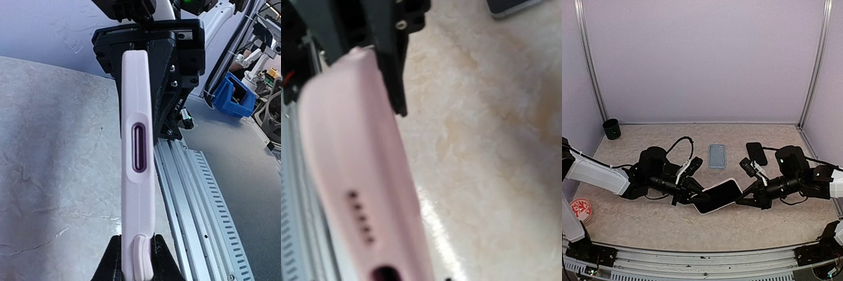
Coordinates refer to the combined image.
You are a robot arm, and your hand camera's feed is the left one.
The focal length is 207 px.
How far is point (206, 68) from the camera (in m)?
0.685
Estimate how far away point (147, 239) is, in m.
0.065
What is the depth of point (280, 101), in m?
1.821
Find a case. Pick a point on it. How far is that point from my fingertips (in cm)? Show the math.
Where the fingertips would meet: pixel (136, 243), depth: about 9.4 cm
Case: pixel (136, 194), depth: about 7.0 cm
Forward = object depth - fingertip depth = 7.0 - 9.4 = -2.4 cm
Right of the fingertips: about 0.0 cm
Down from the fingertips: about -3.2 cm
Total distance = sqrt(forward^2 + right^2 + down^2) = sqrt((-2.4)^2 + 0.0^2 + (-3.2)^2) = 4.0 cm
